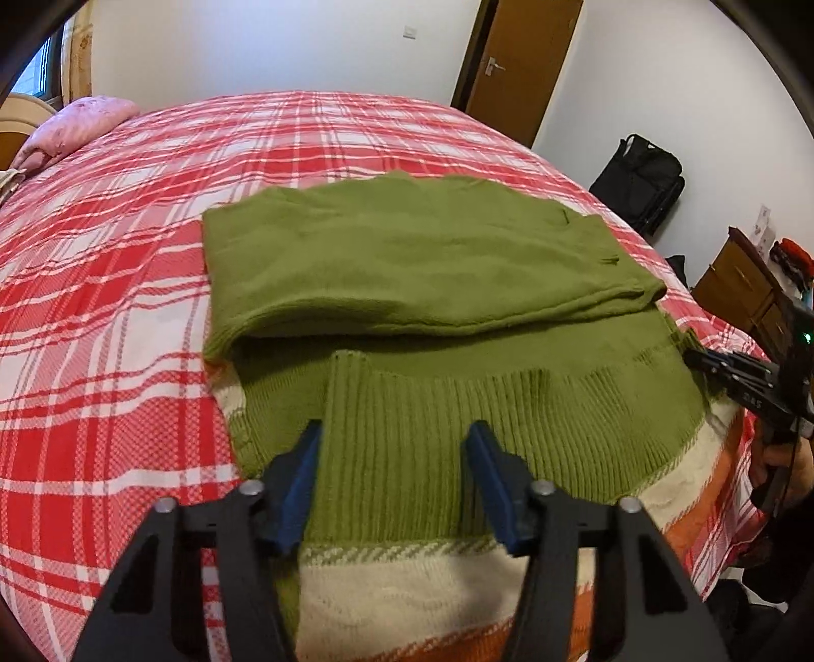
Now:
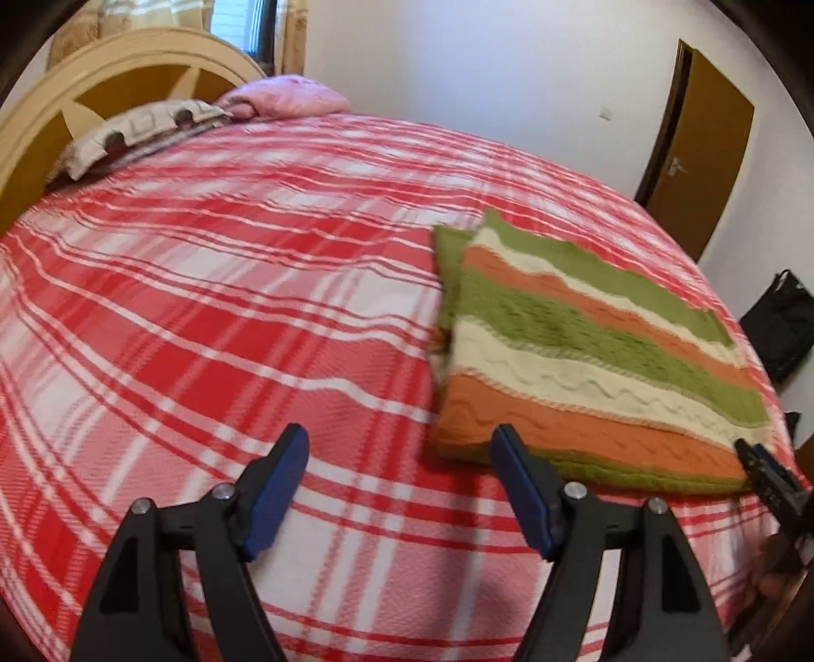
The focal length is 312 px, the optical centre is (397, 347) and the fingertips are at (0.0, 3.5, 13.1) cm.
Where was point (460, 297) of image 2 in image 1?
[227, 292]
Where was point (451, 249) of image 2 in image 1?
[216, 233]
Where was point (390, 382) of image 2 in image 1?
[181, 444]
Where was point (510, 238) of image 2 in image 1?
[290, 191]
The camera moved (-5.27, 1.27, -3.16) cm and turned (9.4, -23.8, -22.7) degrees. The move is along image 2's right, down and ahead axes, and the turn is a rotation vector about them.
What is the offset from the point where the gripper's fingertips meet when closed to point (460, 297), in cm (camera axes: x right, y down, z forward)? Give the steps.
In image 1: (227, 292)
Lens distortion: too large to triangulate
Depth: about 18.2 cm
Right of the camera = (x - centre x) * depth / focal length = (460 - 397) * 18.2 / 312 = 3.7 cm
Down from the camera = (y - centre y) * depth / focal length = (297 - 347) * 18.2 / 312 = -2.9 cm
Offset = (right, down, depth) - fingertips = (3.7, -2.9, 18.2) - (0.0, 3.5, 13.1) = (3.7, -6.4, 5.1) cm
Between the fingers? no
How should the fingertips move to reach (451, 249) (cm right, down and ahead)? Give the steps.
In image 1: (216, 233)
Lens distortion: too large to triangulate
Depth: about 24.6 cm
Right of the camera: about 4.4 cm
Down from the camera: about -8.1 cm
Offset = (right, down, depth) - fingertips = (4.4, -8.1, 24.6) - (0.0, 3.5, 13.1) = (4.4, -11.6, 11.5) cm
Between the fingers? no
